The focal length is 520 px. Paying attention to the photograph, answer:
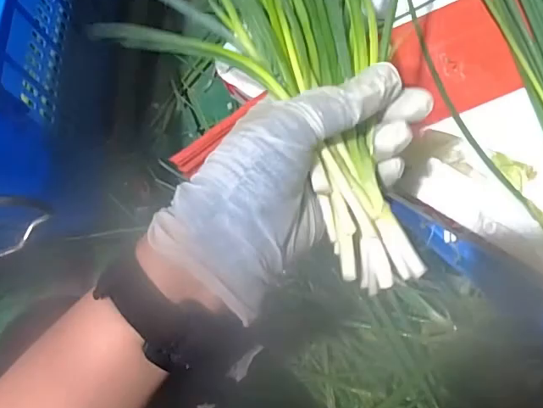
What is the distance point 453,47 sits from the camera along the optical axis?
368 mm

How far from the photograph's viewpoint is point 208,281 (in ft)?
0.747

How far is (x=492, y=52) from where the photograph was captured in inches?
14.32

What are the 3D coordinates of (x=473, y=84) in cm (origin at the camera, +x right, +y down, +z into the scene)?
(14.3, -9.2, 35.9)

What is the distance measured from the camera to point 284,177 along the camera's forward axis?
0.744 feet

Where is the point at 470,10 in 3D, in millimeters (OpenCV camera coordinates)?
(142, -157, 373)

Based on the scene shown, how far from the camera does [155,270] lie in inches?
9.04

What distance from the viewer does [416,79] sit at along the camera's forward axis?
36.5 cm

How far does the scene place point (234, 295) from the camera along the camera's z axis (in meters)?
0.231

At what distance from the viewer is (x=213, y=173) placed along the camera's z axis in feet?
0.760

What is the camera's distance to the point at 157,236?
229mm

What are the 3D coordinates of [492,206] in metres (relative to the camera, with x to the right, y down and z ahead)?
(0.143, 0.000, 0.317)
